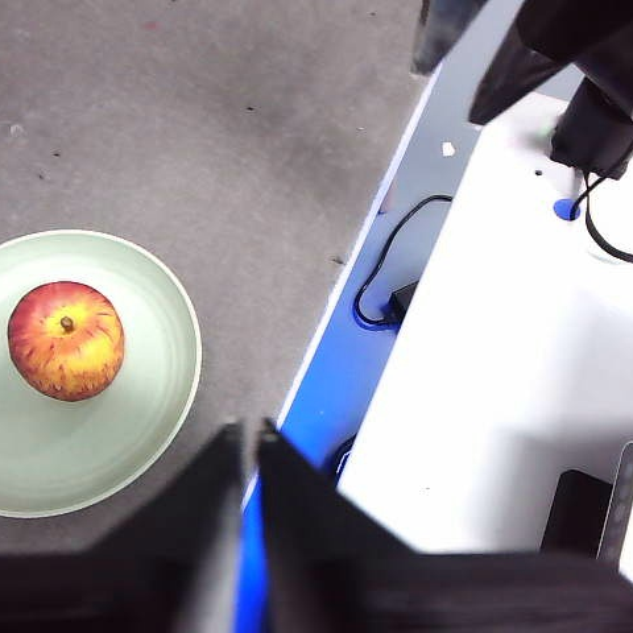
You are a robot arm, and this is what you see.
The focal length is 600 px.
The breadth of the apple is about 7.1 cm.
